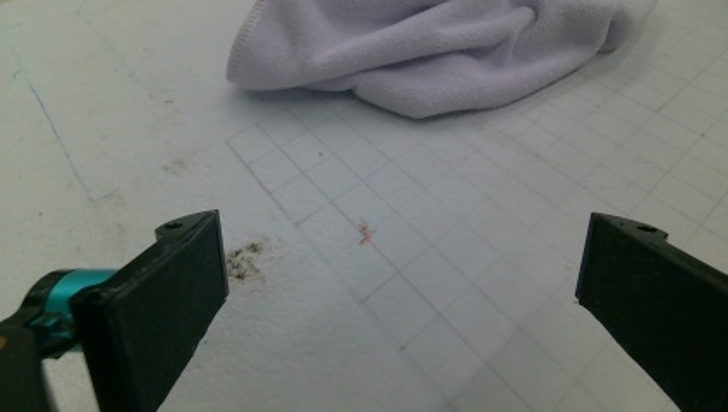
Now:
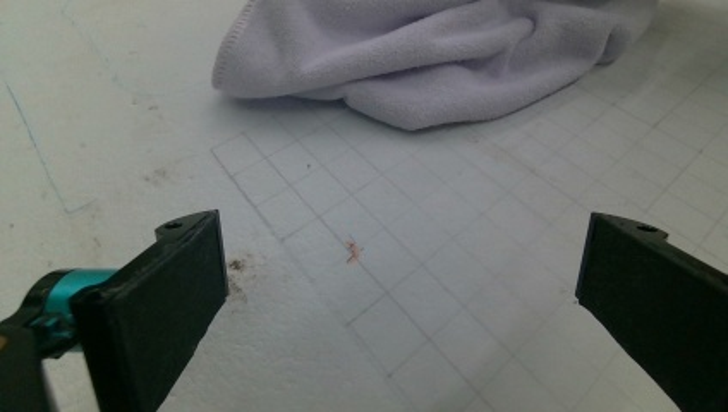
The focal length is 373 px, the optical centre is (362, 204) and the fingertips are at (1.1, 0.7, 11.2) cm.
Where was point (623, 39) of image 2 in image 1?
[625, 26]
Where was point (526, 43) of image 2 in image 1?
[529, 32]
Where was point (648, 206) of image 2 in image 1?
[650, 188]
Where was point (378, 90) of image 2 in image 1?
[387, 79]
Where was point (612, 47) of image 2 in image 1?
[613, 34]
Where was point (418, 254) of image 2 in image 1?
[427, 236]
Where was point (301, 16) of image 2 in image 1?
[312, 9]
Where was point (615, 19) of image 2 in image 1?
[616, 6]
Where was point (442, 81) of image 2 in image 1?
[448, 70]
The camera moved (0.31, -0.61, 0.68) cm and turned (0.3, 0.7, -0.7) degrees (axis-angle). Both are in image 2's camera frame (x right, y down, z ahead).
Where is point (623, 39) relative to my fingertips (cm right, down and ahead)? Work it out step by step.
Match in image 1: (625, 26)
Lens distortion: small
Corrected for the turn = (625, 26) rotated by (-0.3, -0.7, 0.7) degrees = (620, 33)
Disparity in y = 33 − 39 = -6 px, too small to triangulate
Depth ≈ 23.1 cm
Right of the camera ≈ 16.4 cm
Down from the camera ≈ -10.4 cm
Offset = (right, down, depth) − fingertips = (16.4, -10.4, 23.1) − (1.1, 0.7, 11.2) = (15.3, -11.1, 11.9) cm
Between the fingers? no
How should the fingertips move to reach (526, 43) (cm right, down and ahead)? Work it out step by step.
Match in image 1: (529, 32)
Lens distortion: small
Corrected for the turn = (529, 32) rotated by (-0.3, -0.7, 0.7) degrees = (525, 37)
Disparity in y = 37 − 43 = -6 px, too small to triangulate
Depth ≈ 21.8 cm
Right of the camera = (x − centre x) × depth / focal length = (526 − 362) × 21.8 / 373 = 9.6 cm
Down from the camera = (y − centre y) × depth / focal length = (43 − 204) × 21.8 / 373 = -9.4 cm
Offset = (right, down, depth) − fingertips = (9.6, -9.4, 21.8) − (1.1, 0.7, 11.2) = (8.5, -10.1, 10.6) cm
Between the fingers? no
